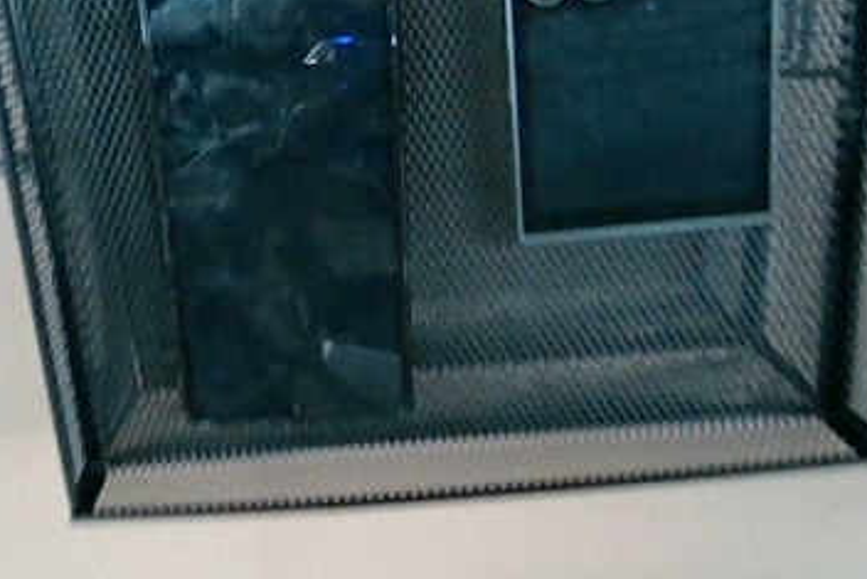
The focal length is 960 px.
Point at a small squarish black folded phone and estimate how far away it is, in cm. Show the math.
Location: (644, 80)
Edge pixels: (510, 88), (770, 72)
Size in the image = √((770 - 510)² + (88 - 72)²) = 260 px
Physical size ≈ 7.0 cm
Distance = focal length · physical size / size in the image = 960 · 7.0 / 260 = 25.8 cm
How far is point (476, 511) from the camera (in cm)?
46.1
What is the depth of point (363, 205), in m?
0.27
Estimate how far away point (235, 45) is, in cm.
26.2
